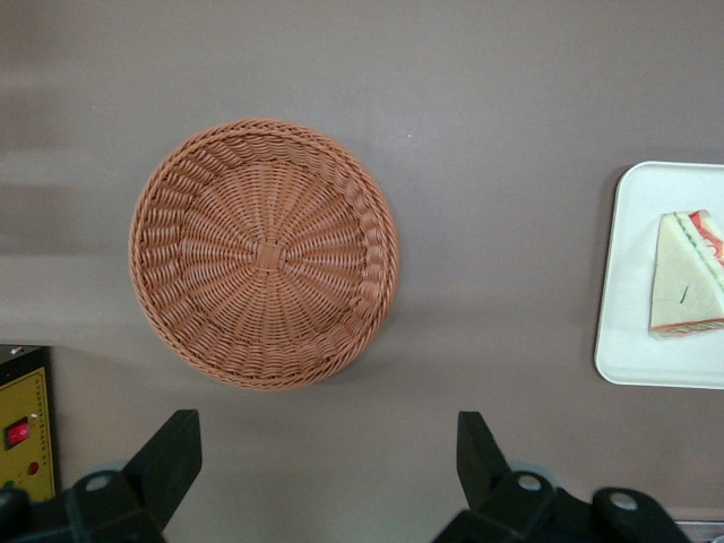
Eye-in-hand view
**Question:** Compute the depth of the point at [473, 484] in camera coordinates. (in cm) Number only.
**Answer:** 12.5

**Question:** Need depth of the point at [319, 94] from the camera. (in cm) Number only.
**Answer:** 49.8

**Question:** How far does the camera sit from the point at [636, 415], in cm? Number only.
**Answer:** 54.9

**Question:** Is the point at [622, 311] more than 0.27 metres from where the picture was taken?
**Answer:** Yep

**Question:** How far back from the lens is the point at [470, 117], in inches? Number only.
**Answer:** 19.7

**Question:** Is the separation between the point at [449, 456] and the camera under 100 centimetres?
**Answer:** Yep

